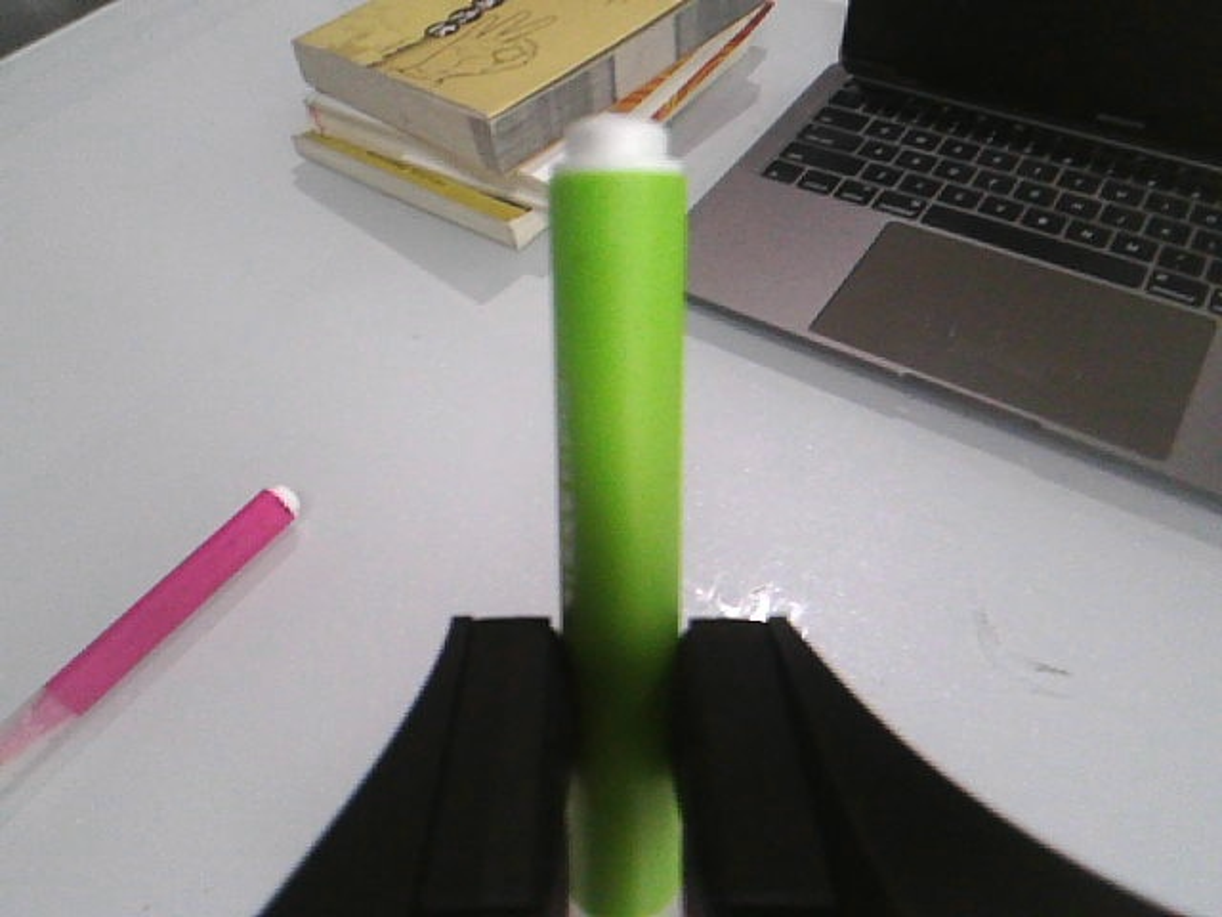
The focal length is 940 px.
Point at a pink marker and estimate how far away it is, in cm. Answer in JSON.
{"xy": [100, 667], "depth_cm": 30.1}
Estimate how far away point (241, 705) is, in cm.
30.3
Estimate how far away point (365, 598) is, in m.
0.326
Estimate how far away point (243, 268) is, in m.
0.450
